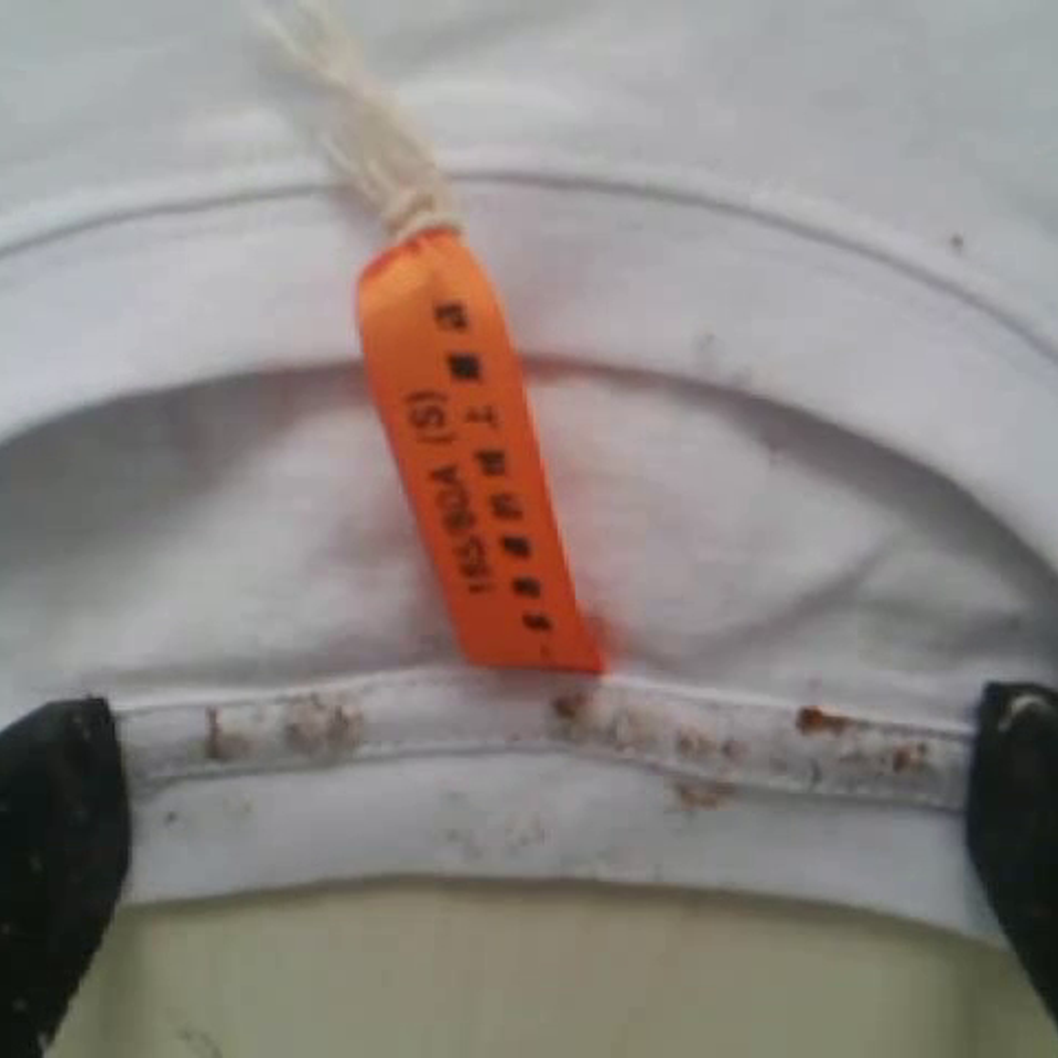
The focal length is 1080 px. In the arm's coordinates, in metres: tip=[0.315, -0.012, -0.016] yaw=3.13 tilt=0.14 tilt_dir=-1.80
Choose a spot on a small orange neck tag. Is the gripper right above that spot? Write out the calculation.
Small orange neck tag: pixel (439, 353)
Spot straight below the gripper: (548, 746)
Gap right in the image: about -0.012 m
Gap up in the image: about 0.047 m
Image right, in the arm's axes = (cos(yaw), sin(yaw)) = (cos(3.13), sin(3.13)) = (-1.000, 0.012)
Image up, in the arm's axes = (-sin(yaw), cos(yaw)) = (-0.012, -1.000)
Move = gap right * image right + gap up * image up = -0.012 * (-1.000, 0.012) + 0.047 * (-0.012, -1.000) = (0.011, -0.047) m
New position = tip + move = (0.315, -0.012) + (0.011, -0.047) = (0.326, -0.059) m
Distance to move = sqrt(0.011^2 + (-0.047)^2) = 0.048 m
Lined up (within 0.02 m)? 0.048 >= 0.02, so no
